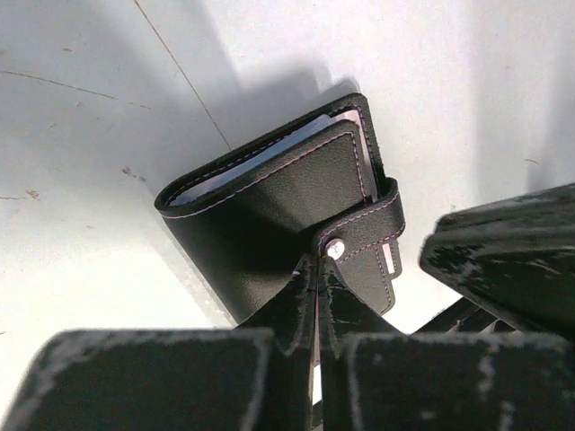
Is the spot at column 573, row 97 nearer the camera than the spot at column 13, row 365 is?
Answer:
No.
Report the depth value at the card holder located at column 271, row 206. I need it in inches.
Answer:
About 5.3 inches.
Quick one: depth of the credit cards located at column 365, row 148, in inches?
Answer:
About 5.6 inches.
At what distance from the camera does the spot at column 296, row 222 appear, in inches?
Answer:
About 5.6 inches.
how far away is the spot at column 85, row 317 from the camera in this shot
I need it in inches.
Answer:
About 5.6 inches.
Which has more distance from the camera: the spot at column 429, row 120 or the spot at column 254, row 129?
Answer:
The spot at column 429, row 120.
